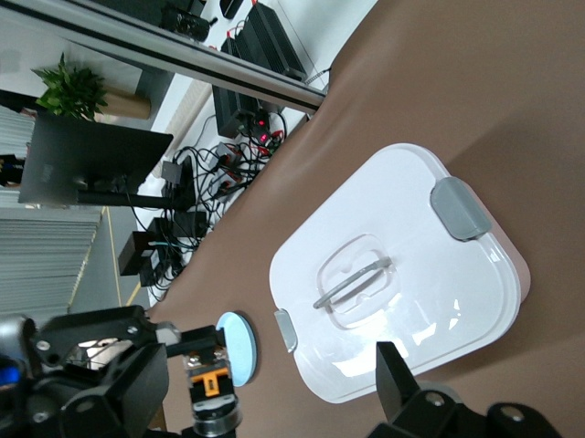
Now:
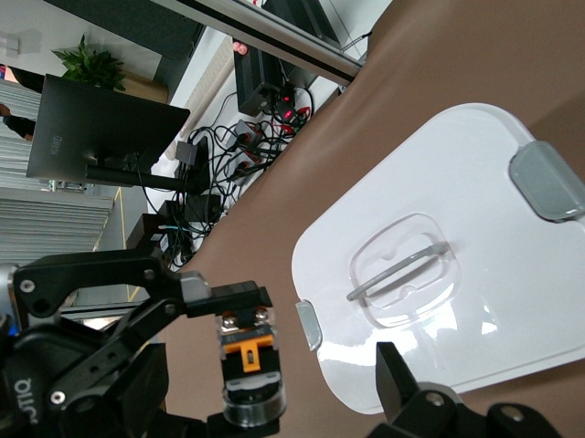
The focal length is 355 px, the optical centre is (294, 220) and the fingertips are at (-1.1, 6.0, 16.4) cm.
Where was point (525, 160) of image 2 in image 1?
[440, 192]
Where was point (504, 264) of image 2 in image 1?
[430, 274]
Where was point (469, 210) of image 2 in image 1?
[404, 231]
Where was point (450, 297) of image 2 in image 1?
[393, 303]
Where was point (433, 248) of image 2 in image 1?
[377, 263]
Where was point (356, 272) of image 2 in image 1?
[323, 283]
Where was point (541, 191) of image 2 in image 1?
[452, 216]
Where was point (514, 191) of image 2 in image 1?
[434, 216]
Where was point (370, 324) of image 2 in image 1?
[335, 327]
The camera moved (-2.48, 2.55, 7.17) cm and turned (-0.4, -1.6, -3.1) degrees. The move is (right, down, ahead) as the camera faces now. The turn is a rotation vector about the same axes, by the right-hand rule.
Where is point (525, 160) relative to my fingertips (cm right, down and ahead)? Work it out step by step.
In image 1: (440, 192)
Lens distortion: small
With the camera's turn undone = (440, 192) rotated by (0.4, 1.6, 3.1) degrees = (453, 197)
Disparity in x = 453 − 525 = -72 px
Pixels from centre = 453 − 294 = 159 px
Depth = (focal length × move right − pixels from centre × move ahead) / disparity = (355 × (-2.48) − 159 × 7.17) / (-72) = (-880.4 − 1140.03) / (-72) = -2020.43 / (-72) = 28.1 cm
Right of the camera ≈ 18.5 cm
Down from the camera ≈ -4.8 cm
Offset = (right, down, depth) − fingertips = (18.5, -4.8, 28.1) − (-1.1, 6.0, 16.4) = (19.6, -10.8, 11.7) cm
Between the fingers? no
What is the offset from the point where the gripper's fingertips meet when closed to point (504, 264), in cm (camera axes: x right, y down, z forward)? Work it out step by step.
In image 1: (430, 274)
Lens distortion: small
With the camera's turn undone = (430, 274) rotated by (0.4, 1.6, 3.1) degrees = (438, 280)
Disparity in x = 438 − 504 = -66 px
Pixels from centre = 438 − 294 = 144 px
Depth = (focal length × move right − pixels from centre × move ahead) / disparity = (355 × (-2.48) − 144 × 7.17) / (-66) = (-880.4 − 1032.48) / (-66) = -1912.88 / (-66) = 29.0 cm
Right of the camera = (x − centre x) × depth / focal length = (504 − 294) × 29.0 / 355 = 17.2 cm
Down from the camera = (y − centre y) × depth / focal length = (264 − 220) × 29.0 / 355 = 3.6 cm
Offset = (right, down, depth) − fingertips = (17.2, 3.6, 29.0) − (-1.1, 6.0, 16.4) = (18.3, -2.4, 12.6) cm
Between the fingers? no
